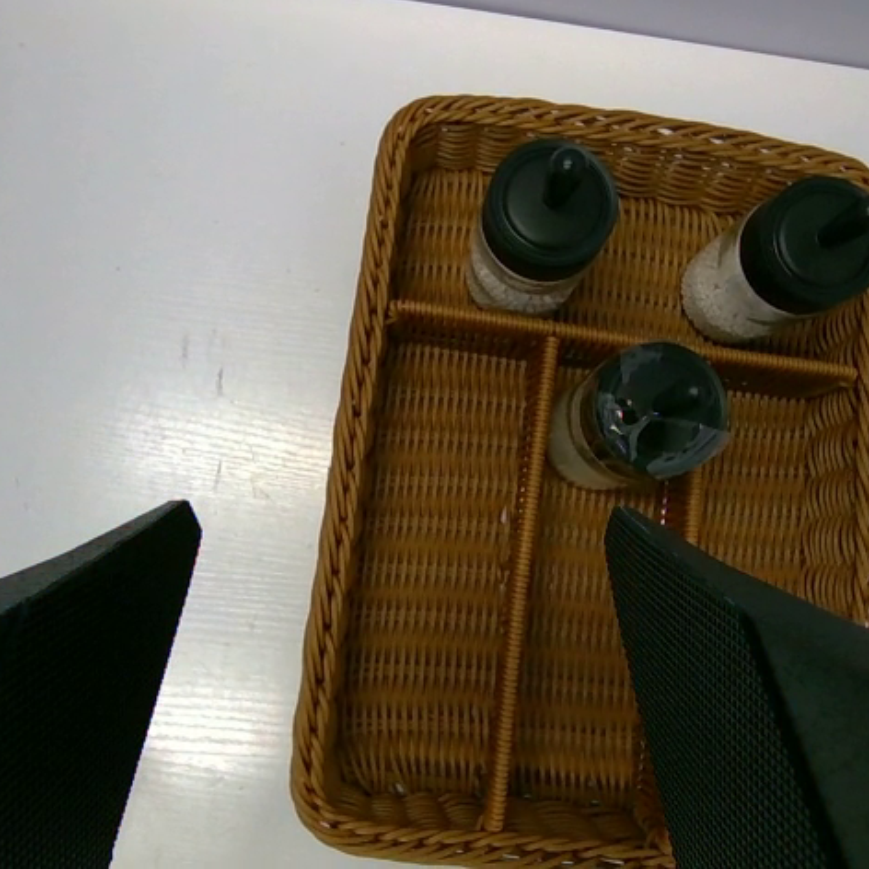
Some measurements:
(1) Quick check: width of the cap near (549, 207)? (in millimetres)
Solution: 58
(2) From where this photo was taken, how far away is the cap near (549, 207)? (in millimetres)
Solution: 326
(3) what depth is the squat whitish condiment bottle near (807, 251) at
(in millimetres)
Solution: 332
